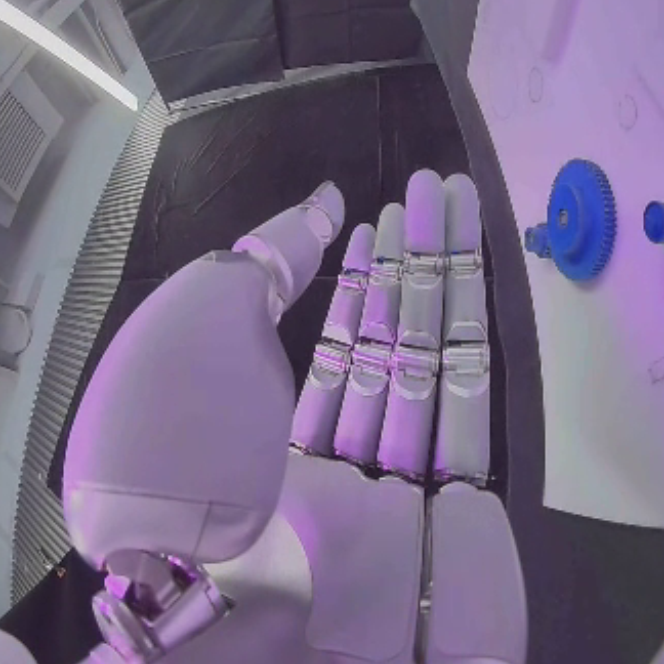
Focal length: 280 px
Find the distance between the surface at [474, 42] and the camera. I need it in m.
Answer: 0.236
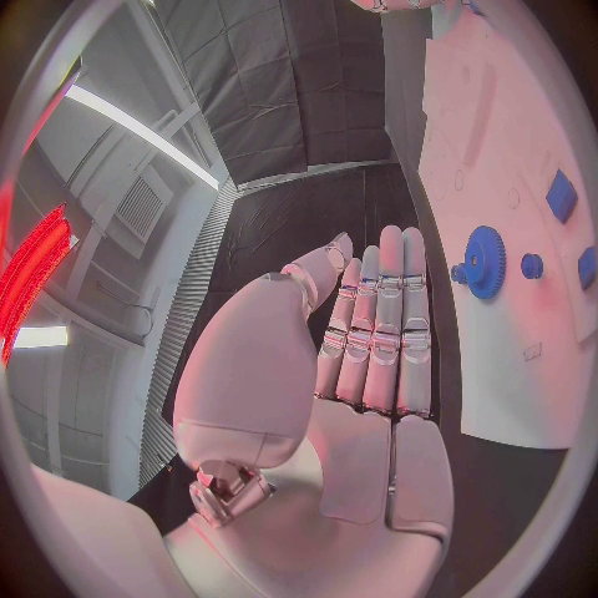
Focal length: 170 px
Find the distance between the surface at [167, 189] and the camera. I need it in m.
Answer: 1.442
